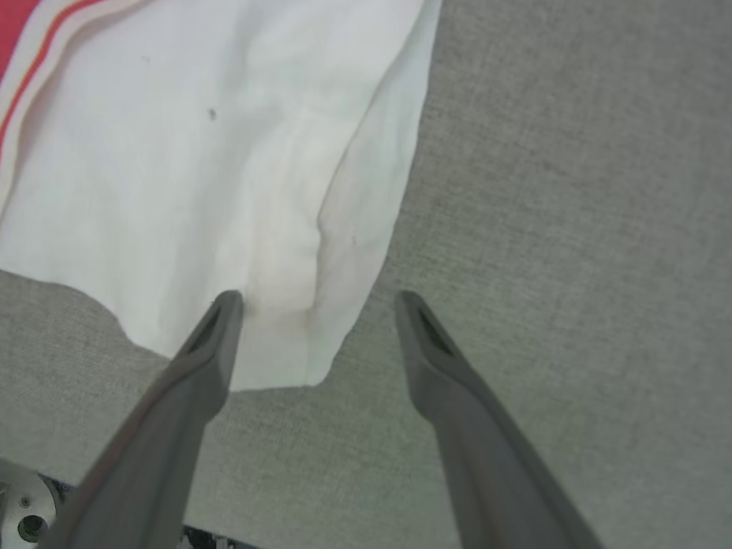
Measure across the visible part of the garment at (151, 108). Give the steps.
Actual size: about 11.8 cm
Opposite edges: (14, 46), (394, 220)
Apparent size = sqrt((394 - 14)^2 + (220 - 46)^2) = 418 px
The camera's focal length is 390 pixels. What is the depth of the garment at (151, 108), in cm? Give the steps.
Distance from the camera = focal length * actual size / apparent size = 390 * 11.8 / 418 = 11.0 cm
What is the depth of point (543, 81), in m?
0.12
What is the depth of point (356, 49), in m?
0.10
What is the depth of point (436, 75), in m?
0.12
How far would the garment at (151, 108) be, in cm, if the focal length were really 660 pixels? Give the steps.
Distance from the camera = focal length * actual size / apparent size = 660 * 11.8 / 418 = 18.6 cm
